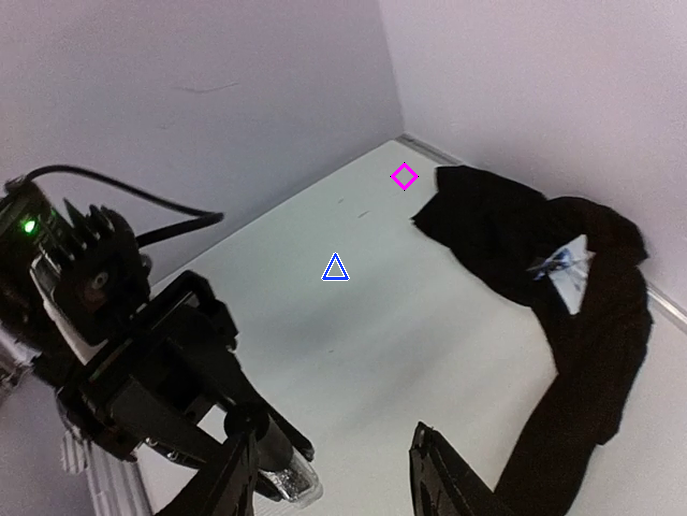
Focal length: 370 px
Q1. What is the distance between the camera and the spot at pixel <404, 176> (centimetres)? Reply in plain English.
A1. The photo places the spot at pixel <404, 176> at a depth of 68.7 cm.

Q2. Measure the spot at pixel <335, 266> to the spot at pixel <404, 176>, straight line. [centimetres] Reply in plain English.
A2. The distance separating the spot at pixel <335, 266> and the spot at pixel <404, 176> is roughly 23.8 cm.

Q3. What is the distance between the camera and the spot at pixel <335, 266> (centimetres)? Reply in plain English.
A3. Judging by eye, the spot at pixel <335, 266> is 58.0 cm from the camera.

